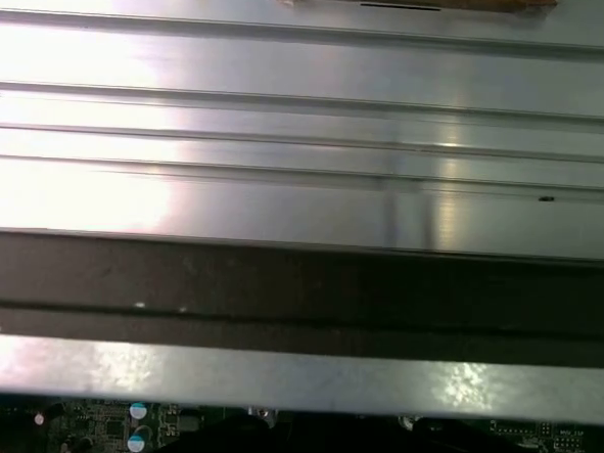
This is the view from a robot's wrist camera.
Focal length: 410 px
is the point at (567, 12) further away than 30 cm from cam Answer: No
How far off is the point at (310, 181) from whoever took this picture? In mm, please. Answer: It's roughly 231 mm from the lens.
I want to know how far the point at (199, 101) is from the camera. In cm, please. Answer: That's 22.6 cm.
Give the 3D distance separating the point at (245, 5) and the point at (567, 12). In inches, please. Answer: About 7.1 in apart.
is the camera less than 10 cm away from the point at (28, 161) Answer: No
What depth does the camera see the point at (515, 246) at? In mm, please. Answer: 230 mm from the camera.
